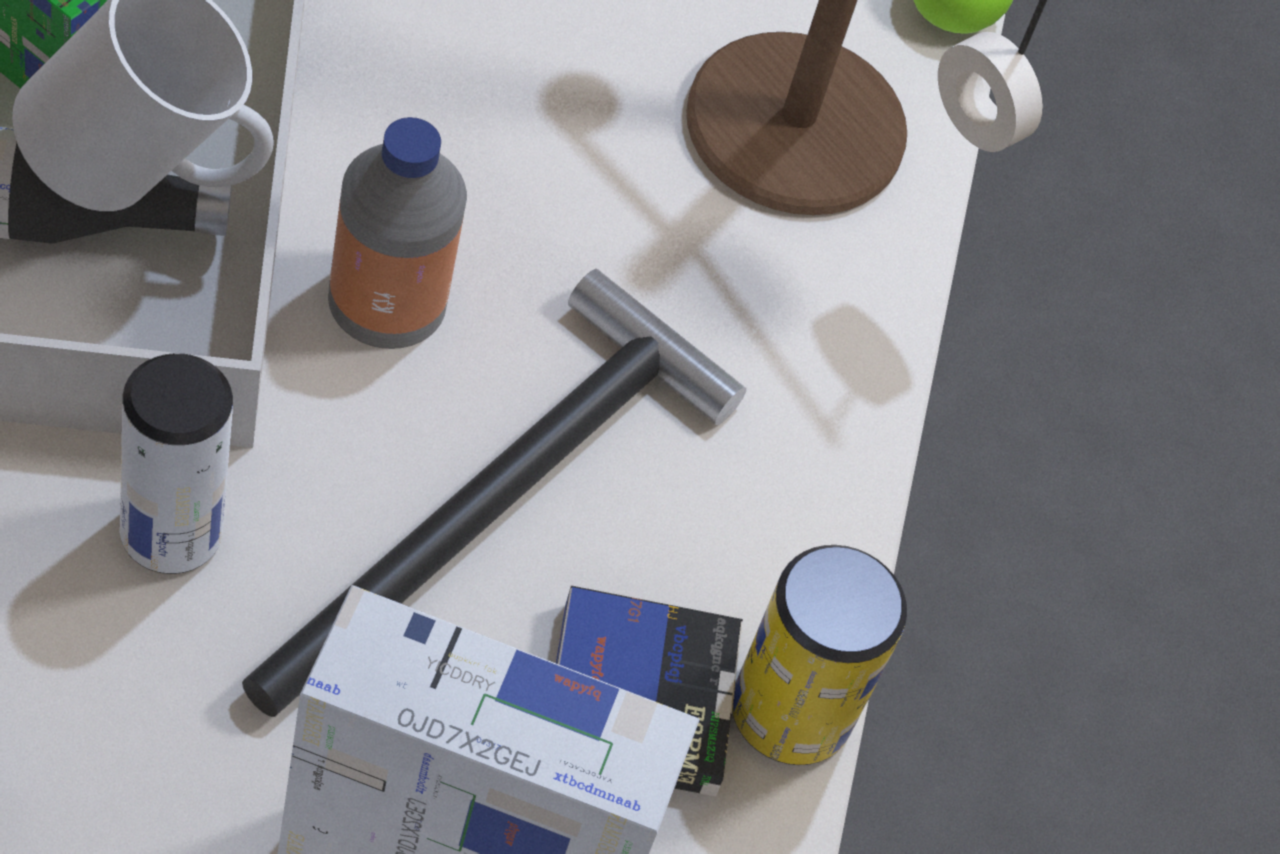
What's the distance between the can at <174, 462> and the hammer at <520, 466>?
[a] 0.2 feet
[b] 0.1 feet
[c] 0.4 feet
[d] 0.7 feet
d
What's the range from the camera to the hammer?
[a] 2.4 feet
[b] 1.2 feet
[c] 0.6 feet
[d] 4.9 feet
d
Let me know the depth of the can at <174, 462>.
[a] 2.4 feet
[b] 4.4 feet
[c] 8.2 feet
b
